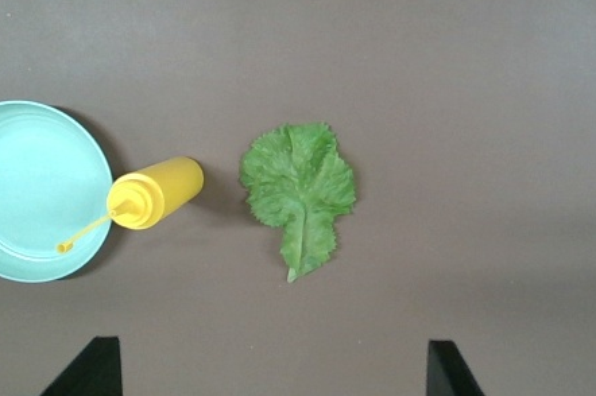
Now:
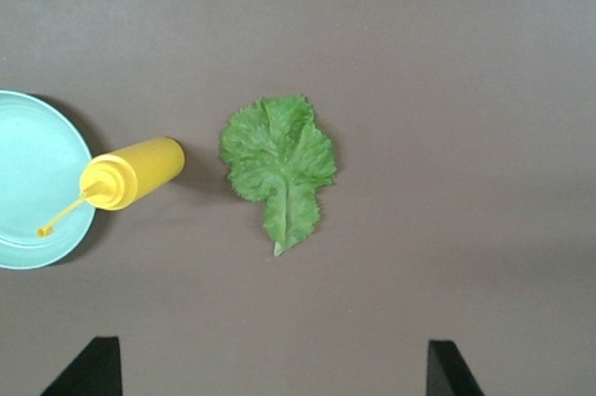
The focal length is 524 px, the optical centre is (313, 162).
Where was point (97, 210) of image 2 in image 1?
[114, 227]
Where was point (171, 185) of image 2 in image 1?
[189, 205]
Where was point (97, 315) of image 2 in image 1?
[102, 333]
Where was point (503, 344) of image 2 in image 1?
[511, 381]
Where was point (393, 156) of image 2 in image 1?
[412, 189]
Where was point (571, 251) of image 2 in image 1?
[582, 292]
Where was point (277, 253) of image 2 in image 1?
[290, 280]
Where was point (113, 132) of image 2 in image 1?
[134, 150]
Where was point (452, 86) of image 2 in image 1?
[474, 124]
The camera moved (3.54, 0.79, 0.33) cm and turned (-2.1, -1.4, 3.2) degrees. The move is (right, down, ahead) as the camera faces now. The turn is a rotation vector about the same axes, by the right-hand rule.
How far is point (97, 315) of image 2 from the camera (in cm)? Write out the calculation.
In image 1: (102, 333)
Lens distortion: small
With the camera's turn undone = (102, 333) rotated by (2.1, 1.4, -3.2) degrees = (128, 321)
Shift in x = 128 − 97 = 31 px
Pixels from centre = 128 − 313 = -185 px
Depth = (focal length × move right − pixels from centre × move ahead) / shift = (524 × 3.54 − (-185) × 0.33) / 31 = (1854.96 − (-61.05)) / 31 = 1916.01 / 31 = 61.8 cm
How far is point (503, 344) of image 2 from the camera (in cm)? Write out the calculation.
In image 1: (511, 381)
Lens distortion: small
With the camera's turn undone = (511, 381) rotated by (2.1, 1.4, -3.2) degrees = (534, 349)
Shift in x = 534 − 503 = 31 px
Pixels from centre = 534 − 313 = 221 px
Depth = (focal length × move right − pixels from centre × move ahead) / shift = (524 × 3.54 − 221 × 0.33) / 31 = (1854.96 − 72.93) / 31 = 1782.03 / 31 = 57.5 cm
